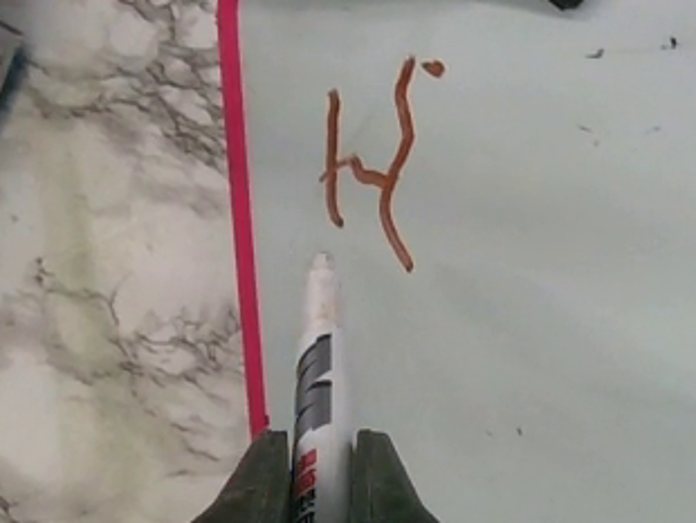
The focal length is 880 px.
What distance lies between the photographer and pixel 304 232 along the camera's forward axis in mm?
242

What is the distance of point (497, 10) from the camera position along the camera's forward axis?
0.204 m

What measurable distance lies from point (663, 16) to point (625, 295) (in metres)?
0.065

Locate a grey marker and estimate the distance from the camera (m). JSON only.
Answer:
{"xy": [315, 358], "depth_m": 0.159}

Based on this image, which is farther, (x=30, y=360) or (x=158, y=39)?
(x=158, y=39)

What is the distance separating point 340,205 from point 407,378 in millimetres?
50

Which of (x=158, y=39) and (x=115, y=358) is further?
(x=158, y=39)

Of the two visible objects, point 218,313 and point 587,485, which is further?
point 218,313

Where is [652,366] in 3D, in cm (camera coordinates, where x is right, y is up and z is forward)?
(7.6, -2.6, 21.6)

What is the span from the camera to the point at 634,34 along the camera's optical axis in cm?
19.3

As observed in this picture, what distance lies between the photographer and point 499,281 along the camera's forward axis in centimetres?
22.3

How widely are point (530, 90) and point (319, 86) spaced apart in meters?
0.054

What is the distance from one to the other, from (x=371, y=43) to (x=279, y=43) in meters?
0.025

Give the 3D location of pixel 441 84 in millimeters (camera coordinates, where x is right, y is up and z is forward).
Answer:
(22, 42, 214)

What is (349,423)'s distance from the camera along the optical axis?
145 millimetres

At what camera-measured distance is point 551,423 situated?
231 mm

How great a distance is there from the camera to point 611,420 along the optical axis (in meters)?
0.225

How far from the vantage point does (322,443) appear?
133mm
